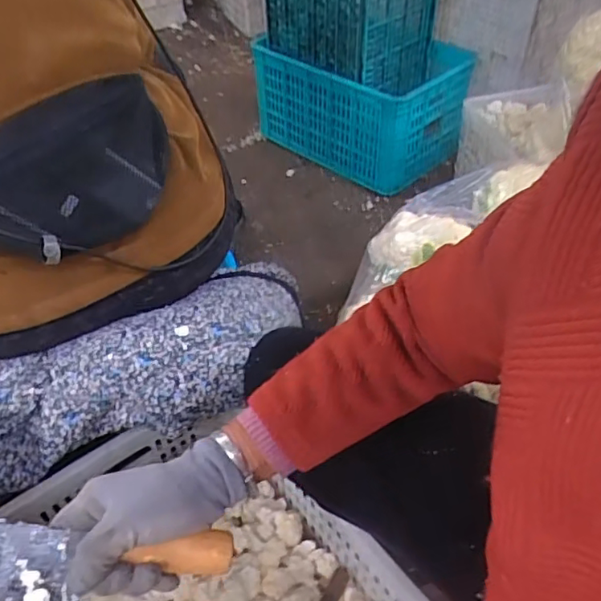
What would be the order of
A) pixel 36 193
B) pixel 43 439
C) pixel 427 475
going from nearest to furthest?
pixel 427 475 → pixel 36 193 → pixel 43 439

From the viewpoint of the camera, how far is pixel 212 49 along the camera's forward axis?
254.3 cm

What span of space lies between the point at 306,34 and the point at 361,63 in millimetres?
178

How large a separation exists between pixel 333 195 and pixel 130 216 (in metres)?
0.98

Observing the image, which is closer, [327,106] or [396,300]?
[396,300]

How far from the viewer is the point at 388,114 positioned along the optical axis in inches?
54.34

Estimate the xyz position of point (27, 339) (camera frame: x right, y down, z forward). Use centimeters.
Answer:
(-31.6, 4.5, 66.9)

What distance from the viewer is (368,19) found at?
1.28 m

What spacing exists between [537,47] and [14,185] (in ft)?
4.19

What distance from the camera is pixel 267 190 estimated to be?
5.187 ft

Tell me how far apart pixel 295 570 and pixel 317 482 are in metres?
0.27

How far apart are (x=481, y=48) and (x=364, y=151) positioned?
1.278 ft

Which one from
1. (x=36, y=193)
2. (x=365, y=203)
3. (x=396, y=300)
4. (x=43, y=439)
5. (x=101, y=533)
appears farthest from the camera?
(x=365, y=203)

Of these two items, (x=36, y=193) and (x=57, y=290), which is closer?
(x=36, y=193)

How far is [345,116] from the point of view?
1.49m

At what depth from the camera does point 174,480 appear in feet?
1.30

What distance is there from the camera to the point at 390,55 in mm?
1422

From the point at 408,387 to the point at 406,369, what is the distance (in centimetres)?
1.5

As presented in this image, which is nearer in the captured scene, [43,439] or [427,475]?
[427,475]

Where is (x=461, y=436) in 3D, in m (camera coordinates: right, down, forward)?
(0.138, 0.116, 0.492)

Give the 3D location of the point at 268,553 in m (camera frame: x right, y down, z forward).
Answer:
(-0.040, 0.318, 0.724)

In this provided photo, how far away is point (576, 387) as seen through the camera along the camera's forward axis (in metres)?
0.19

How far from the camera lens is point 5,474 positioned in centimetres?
65.9
